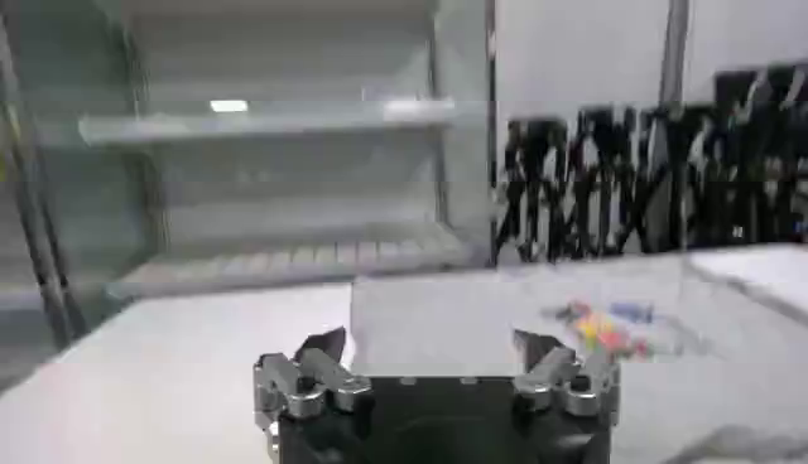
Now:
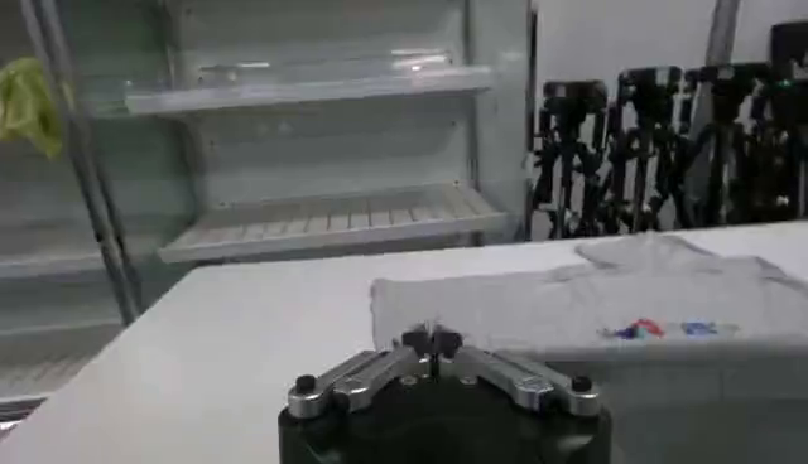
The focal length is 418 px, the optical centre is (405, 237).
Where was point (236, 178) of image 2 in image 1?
[199, 212]
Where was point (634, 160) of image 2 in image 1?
[597, 194]
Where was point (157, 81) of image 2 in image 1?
[118, 113]
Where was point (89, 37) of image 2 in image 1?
[42, 65]
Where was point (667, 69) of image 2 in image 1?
[622, 110]
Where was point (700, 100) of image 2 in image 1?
[656, 137]
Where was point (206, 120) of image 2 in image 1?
[169, 153]
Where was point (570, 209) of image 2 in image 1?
[536, 242]
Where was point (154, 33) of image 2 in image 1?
[118, 66]
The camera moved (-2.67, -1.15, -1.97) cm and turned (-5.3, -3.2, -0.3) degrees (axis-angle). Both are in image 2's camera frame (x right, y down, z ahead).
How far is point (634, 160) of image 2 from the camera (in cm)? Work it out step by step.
In image 1: (597, 194)
Lens distortion: small
Without the rotation = (597, 194) rotated by (5.3, 3.2, 0.3) degrees = (629, 154)
Disparity in y = 154 − 160 = -6 px, too small to triangulate
Estimated depth ≈ 129.8 cm
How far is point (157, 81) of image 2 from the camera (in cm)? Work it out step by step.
In image 1: (118, 113)
Lens distortion: small
Without the rotation = (118, 113) rotated by (5.3, 3.2, 0.3) degrees = (143, 74)
Disparity in x = 143 − 157 = -14 px
Pixels from centre = 143 − 405 = -262 px
Depth = (focal length × move right − pixels from centre × move ahead) / disparity = (418 × (-2.67) − (-262) × (-1.97)) / (-14) = (-1116.06 − 516.14) / (-14) = -1632.2 / (-14) = 116.6 cm
